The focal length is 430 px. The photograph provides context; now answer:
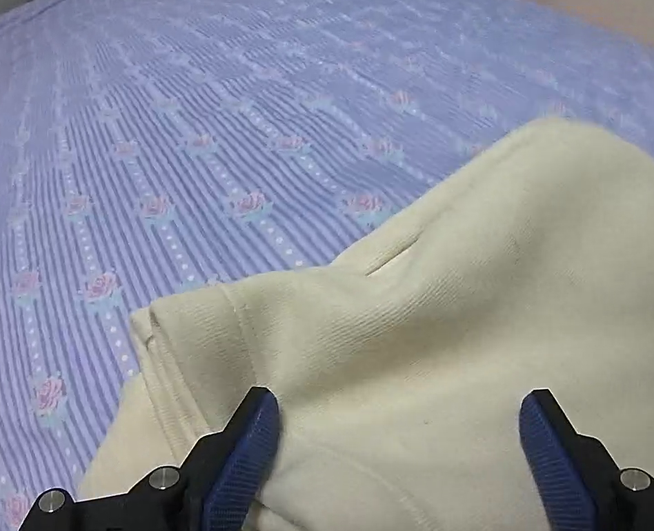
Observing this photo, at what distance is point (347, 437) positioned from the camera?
11.1cm

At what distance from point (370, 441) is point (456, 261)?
64mm

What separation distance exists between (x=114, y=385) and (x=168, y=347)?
77mm

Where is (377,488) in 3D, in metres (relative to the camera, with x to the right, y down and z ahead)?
(0.011, 0.055, 0.094)

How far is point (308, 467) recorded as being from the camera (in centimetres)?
10.2

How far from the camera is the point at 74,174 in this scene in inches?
11.19

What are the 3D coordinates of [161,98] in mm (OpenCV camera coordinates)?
(-156, -152, 347)

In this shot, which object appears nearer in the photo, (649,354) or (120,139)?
(649,354)

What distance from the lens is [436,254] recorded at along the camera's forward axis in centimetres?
13.6

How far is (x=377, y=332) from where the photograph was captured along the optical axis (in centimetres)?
12.5

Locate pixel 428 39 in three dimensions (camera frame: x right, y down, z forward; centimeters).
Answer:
(9.9, -24.6, 40.0)

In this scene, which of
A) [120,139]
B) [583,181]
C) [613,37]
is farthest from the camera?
[613,37]

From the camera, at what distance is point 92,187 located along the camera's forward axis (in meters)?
0.268

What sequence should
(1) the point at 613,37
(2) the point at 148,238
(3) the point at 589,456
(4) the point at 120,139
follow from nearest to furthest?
(3) the point at 589,456 → (2) the point at 148,238 → (4) the point at 120,139 → (1) the point at 613,37

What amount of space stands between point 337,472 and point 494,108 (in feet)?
0.956

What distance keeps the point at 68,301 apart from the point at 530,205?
0.754 feet

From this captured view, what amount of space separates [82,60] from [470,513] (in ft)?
2.296

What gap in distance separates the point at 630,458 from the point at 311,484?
0.097 m

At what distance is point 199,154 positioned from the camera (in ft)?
0.904

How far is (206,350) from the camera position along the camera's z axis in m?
0.119

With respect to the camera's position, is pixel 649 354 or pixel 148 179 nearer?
pixel 649 354

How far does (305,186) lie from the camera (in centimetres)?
24.1

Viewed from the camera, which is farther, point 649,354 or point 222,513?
point 649,354
